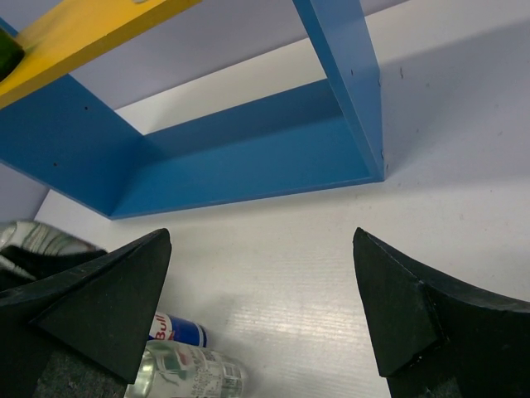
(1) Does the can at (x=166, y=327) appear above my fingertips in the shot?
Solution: No.
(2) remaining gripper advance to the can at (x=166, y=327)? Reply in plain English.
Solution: Looking down the gripper's axis, the fingertips are behind the can at (x=166, y=327) by 3 cm.
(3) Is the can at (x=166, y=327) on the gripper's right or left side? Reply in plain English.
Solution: Aligning the TCP with the can at (x=166, y=327) requires a shift to the left.
